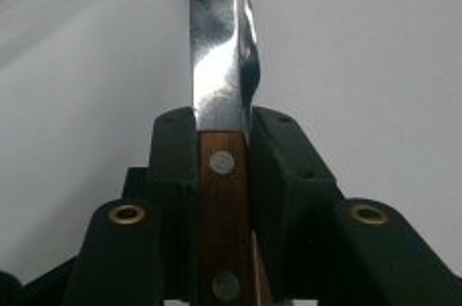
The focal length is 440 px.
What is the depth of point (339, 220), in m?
0.069
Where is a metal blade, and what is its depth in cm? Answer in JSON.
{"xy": [218, 113], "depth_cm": 9.9}
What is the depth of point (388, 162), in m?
0.165
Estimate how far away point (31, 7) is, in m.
0.188
